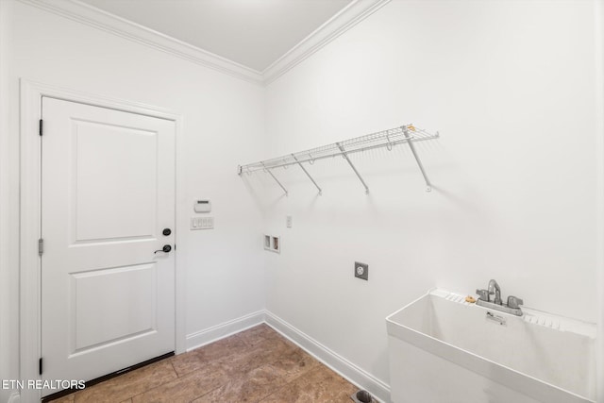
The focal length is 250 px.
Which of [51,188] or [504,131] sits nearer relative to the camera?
[504,131]

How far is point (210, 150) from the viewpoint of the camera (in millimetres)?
2525

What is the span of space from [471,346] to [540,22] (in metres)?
1.55

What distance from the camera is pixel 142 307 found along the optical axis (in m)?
2.14

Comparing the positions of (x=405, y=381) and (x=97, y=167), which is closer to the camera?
(x=405, y=381)

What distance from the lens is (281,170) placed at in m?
2.66

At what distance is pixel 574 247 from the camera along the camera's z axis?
1.06 meters

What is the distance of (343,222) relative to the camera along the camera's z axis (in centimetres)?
201

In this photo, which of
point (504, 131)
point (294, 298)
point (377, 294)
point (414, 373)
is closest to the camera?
point (414, 373)

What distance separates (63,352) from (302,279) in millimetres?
1841

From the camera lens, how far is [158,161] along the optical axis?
2.21 metres

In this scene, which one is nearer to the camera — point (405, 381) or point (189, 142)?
point (405, 381)

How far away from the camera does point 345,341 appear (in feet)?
6.49

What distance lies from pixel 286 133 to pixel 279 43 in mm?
804

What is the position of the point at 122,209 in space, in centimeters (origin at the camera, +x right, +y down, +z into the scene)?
(-145, 7, 204)

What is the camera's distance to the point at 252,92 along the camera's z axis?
2842 mm

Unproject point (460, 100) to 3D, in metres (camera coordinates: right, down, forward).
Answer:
(0.87, -0.55, 1.39)

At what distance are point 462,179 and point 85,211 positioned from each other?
2.56 meters

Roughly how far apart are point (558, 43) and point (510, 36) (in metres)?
0.20

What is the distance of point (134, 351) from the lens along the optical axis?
6.84ft

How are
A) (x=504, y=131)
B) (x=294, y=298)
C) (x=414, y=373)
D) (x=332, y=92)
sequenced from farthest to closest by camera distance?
(x=294, y=298) → (x=332, y=92) → (x=504, y=131) → (x=414, y=373)

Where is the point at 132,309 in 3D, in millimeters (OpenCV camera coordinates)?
(-1398, 888, 2092)

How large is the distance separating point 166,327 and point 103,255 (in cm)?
82
